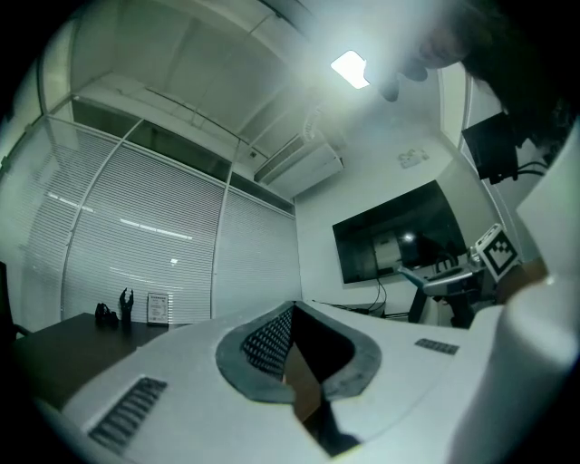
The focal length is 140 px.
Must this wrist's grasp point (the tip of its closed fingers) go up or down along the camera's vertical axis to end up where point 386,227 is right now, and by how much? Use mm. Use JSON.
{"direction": "up", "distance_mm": 103}

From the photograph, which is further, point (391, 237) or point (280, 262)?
point (280, 262)

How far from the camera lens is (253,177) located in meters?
1.98

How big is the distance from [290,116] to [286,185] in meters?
1.10

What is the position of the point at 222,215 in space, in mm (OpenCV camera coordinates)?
(-781, -195, 1413)

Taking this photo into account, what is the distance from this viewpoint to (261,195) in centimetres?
202.3

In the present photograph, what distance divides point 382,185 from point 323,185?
98.6cm

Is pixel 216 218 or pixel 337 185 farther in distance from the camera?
pixel 337 185

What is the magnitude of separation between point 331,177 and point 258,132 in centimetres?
146.1

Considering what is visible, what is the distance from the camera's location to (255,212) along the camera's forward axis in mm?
1801

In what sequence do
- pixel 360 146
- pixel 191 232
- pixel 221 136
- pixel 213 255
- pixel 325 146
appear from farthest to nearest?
1. pixel 360 146
2. pixel 221 136
3. pixel 325 146
4. pixel 213 255
5. pixel 191 232

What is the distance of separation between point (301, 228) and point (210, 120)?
7.579 feet

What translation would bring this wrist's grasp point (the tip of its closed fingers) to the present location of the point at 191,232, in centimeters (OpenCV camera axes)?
(-96.1, -5.7, 100.8)

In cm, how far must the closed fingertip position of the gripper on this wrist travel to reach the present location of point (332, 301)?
183.4

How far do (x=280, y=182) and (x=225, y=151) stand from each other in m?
0.95

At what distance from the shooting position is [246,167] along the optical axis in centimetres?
191.3

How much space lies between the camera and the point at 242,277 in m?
1.38

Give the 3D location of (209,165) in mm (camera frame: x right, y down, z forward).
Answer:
(-1036, -843, 1453)

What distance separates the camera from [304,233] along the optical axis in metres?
2.27

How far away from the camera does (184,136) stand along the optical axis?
1.20 m

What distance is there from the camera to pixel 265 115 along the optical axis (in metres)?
1.69

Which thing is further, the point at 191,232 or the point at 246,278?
the point at 246,278

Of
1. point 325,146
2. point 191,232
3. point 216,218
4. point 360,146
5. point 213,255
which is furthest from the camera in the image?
point 360,146

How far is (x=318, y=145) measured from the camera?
1.53 m

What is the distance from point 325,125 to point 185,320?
2882mm

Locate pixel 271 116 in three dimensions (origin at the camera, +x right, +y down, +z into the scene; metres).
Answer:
(-0.329, -1.789, 1.714)

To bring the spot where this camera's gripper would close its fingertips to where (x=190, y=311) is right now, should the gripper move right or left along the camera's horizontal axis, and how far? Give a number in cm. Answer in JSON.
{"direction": "left", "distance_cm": 87.1}
